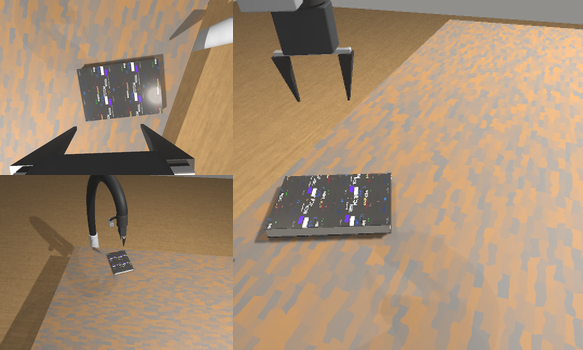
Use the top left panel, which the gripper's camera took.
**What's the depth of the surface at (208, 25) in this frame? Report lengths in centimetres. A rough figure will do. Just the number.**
94

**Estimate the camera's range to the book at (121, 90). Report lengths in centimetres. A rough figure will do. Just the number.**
36

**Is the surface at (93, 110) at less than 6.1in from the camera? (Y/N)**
N

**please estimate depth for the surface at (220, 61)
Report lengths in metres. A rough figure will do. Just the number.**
0.97

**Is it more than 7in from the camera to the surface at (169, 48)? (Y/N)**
Y

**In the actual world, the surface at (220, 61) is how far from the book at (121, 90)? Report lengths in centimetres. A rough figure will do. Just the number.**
102

